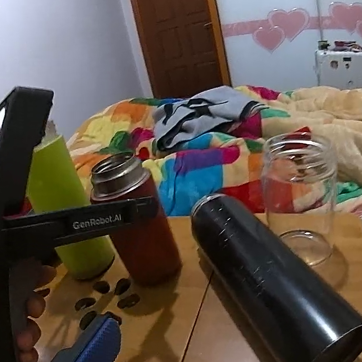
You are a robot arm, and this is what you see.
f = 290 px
Between the black flask at (276, 288) and the spot at (285, 83), the one closer to the camera is the black flask at (276, 288).
Looking through the camera, the spot at (305, 322) is about 14 cm away.
Looking through the camera, the spot at (12, 347) is about 14 cm away.
Between the spot at (346, 104) and the spot at (347, 243), the lens is nearest to the spot at (347, 243).
The black flask at (276, 288) and the spot at (285, 83) sit about 212 cm from each other.
The spot at (347, 243) and the spot at (12, 347) sit about 32 cm from each other.
